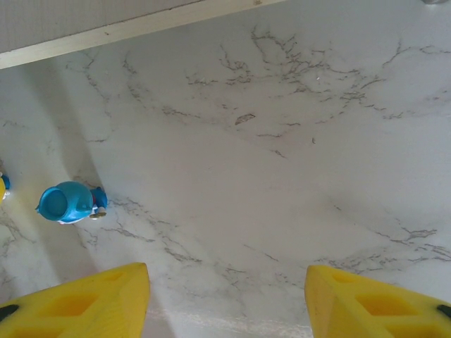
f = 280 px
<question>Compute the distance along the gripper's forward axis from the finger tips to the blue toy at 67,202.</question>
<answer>3.2 inches</answer>
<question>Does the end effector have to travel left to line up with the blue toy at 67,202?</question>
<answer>Yes</answer>
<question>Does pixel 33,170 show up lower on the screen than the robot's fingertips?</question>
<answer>No</answer>
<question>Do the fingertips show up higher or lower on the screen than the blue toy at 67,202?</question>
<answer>Lower</answer>
